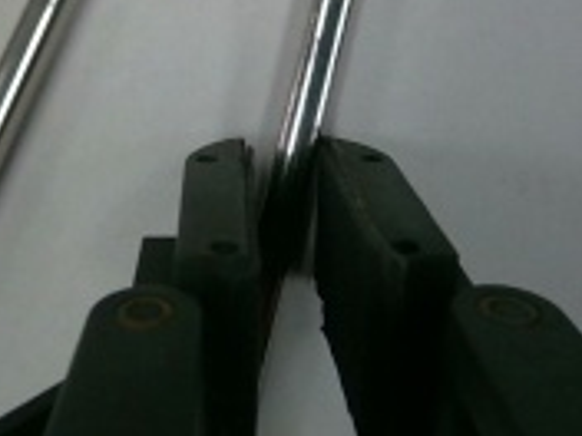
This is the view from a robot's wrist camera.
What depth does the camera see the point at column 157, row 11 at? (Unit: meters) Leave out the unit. 0.101
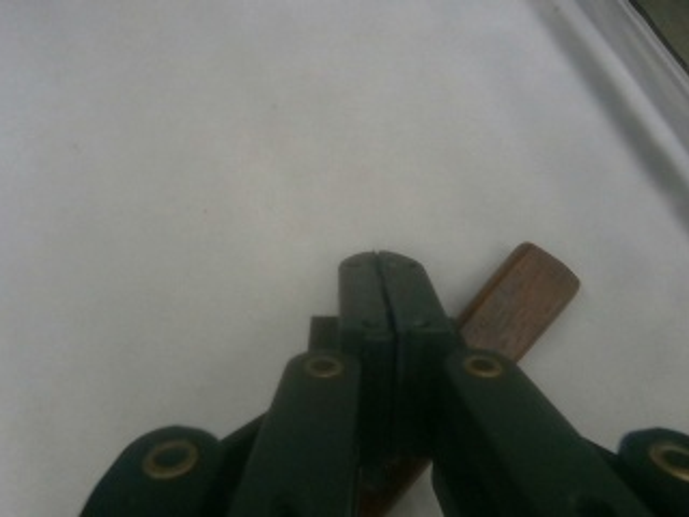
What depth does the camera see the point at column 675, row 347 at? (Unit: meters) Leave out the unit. 0.110
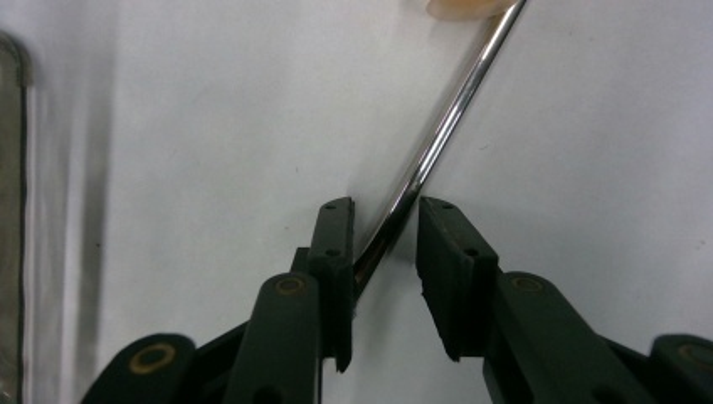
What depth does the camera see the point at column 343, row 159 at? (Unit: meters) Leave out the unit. 0.107
